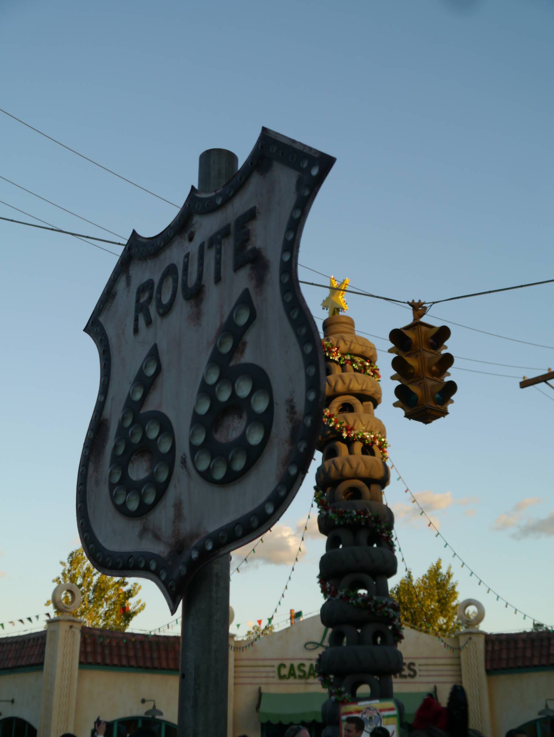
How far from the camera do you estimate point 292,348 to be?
400 cm

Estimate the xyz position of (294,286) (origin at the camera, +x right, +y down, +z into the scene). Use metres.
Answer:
(0.09, -0.43, 4.12)

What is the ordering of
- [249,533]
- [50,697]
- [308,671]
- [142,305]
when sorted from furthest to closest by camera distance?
[308,671] → [50,697] → [142,305] → [249,533]

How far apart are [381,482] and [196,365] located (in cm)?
1061

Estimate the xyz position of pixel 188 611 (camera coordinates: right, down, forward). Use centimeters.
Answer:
(-47, 130, 416)

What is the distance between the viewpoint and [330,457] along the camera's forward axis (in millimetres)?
15039

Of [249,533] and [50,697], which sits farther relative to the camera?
[50,697]

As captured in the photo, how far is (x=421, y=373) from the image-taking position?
24.8 feet

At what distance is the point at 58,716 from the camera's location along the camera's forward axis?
748 inches

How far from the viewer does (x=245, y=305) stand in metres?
4.39

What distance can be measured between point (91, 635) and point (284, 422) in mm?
18528

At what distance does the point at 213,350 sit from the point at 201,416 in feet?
1.34

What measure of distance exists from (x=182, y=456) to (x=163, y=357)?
798 mm

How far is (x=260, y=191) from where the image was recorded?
4.62 metres

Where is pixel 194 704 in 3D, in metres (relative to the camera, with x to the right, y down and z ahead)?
(-0.41, 1.68, 3.91)

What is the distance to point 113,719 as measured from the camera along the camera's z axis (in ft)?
66.1

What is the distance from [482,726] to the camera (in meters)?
21.2

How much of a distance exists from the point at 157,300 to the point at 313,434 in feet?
6.52

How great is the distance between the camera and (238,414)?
164 inches

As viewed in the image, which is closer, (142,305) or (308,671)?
(142,305)

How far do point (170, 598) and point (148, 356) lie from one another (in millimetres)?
1642

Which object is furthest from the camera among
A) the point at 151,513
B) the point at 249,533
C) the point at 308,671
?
the point at 308,671

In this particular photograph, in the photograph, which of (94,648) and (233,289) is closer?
(233,289)
